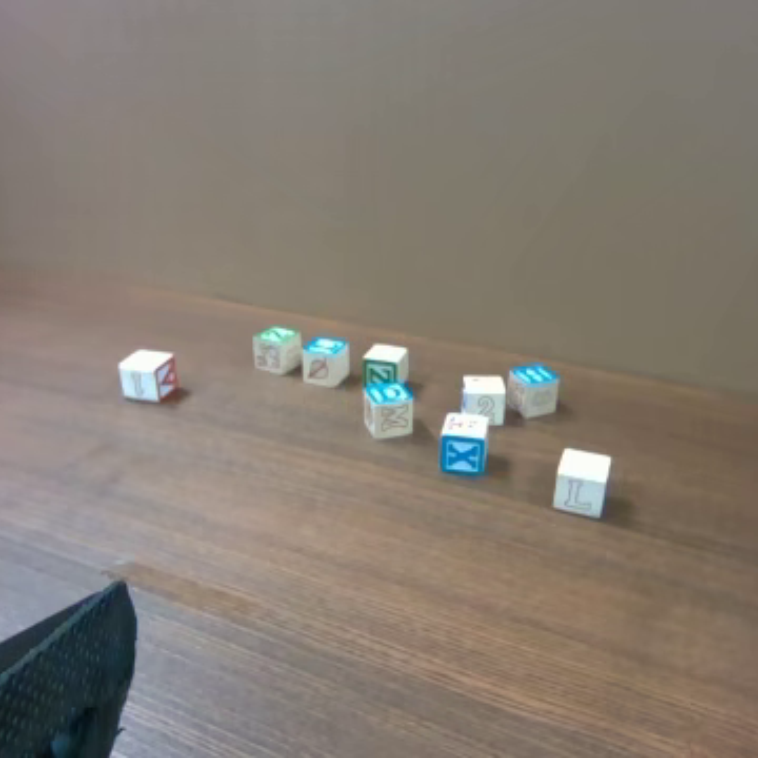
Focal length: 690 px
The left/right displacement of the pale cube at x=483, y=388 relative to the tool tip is 1.1 cm to the right.
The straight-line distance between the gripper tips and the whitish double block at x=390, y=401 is 40.1 cm.
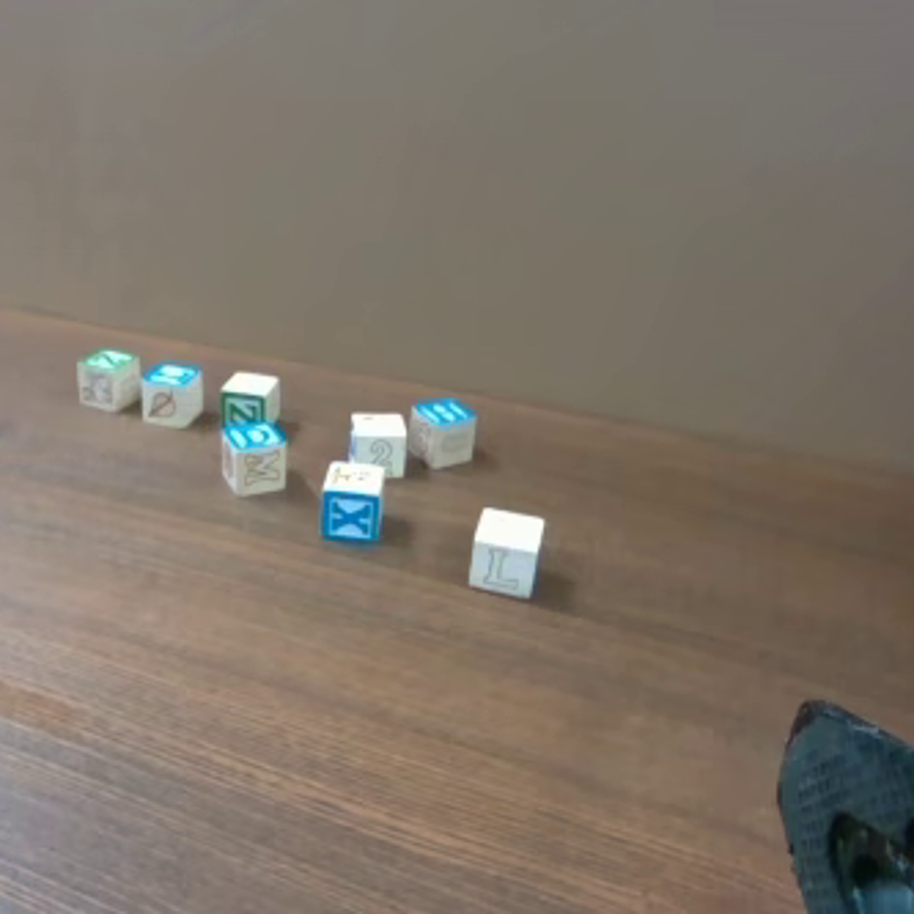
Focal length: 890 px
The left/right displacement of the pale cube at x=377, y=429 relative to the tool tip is 1.1 cm to the right.
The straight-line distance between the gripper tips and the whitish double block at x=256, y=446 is 40.1 cm.
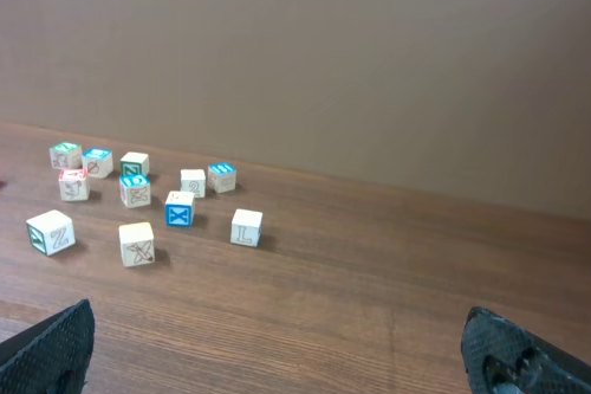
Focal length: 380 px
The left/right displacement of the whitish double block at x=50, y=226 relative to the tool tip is 22.5 cm to the left.
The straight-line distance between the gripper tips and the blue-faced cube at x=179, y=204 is 36.5 cm.
